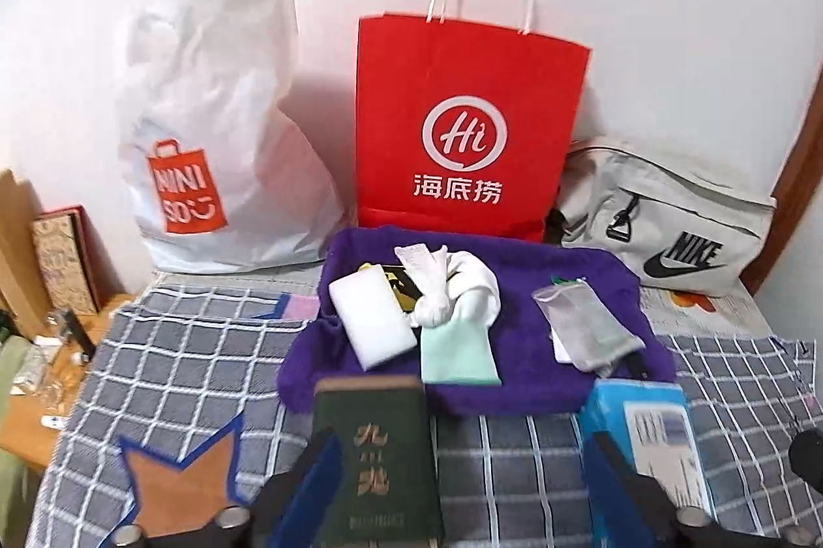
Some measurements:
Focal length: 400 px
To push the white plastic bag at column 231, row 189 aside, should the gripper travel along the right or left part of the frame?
left
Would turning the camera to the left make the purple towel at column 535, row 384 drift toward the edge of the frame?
yes
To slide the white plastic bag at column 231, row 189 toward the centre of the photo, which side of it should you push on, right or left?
left
